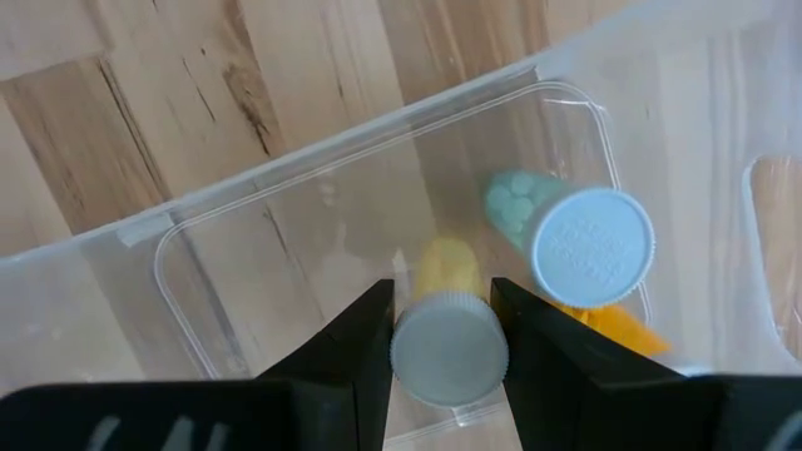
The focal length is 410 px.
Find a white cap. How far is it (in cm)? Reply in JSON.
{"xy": [449, 357], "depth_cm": 8.6}
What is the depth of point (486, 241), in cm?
15.2
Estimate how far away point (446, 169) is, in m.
0.146
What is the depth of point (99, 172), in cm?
14.4
